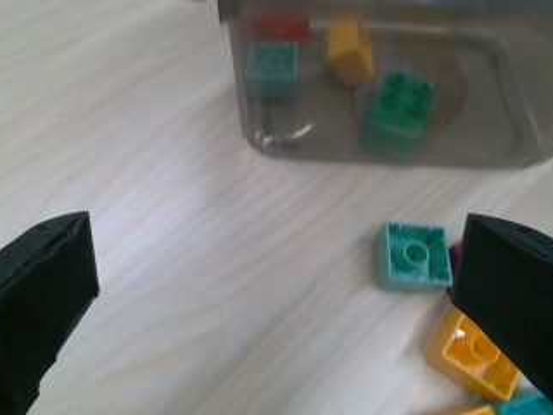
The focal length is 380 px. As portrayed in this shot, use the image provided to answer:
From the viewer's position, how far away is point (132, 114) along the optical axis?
0.826 feet

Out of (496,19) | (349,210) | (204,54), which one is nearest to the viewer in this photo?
(496,19)

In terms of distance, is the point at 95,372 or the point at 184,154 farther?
the point at 184,154

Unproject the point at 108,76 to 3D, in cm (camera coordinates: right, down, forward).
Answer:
(-12.4, -9.6, 26.5)

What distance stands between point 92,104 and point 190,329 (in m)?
0.17

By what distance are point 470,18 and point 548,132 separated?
15.6cm

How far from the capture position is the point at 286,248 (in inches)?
8.66

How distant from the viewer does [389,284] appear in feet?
0.67

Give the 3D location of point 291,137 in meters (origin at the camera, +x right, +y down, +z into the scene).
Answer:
(0.009, -0.046, 0.248)

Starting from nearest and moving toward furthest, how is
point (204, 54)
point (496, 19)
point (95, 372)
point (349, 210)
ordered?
point (496, 19)
point (95, 372)
point (349, 210)
point (204, 54)

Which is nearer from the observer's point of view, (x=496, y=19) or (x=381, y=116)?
(x=496, y=19)

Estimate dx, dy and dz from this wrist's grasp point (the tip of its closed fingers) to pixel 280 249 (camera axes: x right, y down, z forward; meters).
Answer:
(0.004, 0.017, 0.106)

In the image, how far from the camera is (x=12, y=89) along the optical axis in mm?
254

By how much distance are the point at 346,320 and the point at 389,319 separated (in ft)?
0.08

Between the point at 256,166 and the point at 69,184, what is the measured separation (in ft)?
0.39

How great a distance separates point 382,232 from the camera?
0.692ft

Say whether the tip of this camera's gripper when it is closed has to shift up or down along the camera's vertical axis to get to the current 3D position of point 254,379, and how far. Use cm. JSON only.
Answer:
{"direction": "down", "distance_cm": 7.9}

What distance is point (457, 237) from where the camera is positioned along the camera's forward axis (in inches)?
9.12

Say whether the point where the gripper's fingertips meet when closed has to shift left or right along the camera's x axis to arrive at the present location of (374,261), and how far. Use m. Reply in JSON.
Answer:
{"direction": "right", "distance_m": 0.057}

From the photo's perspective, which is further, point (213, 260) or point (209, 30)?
point (209, 30)

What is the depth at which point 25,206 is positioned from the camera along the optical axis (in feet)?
0.71

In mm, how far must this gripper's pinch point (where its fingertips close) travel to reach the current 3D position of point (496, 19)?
102

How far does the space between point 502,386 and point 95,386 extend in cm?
19.3

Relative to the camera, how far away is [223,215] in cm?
22.6

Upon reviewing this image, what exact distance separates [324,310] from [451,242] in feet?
0.29

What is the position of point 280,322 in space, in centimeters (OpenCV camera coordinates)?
(0.2, 6.1, 20.2)

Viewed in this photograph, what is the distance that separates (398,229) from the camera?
0.690ft
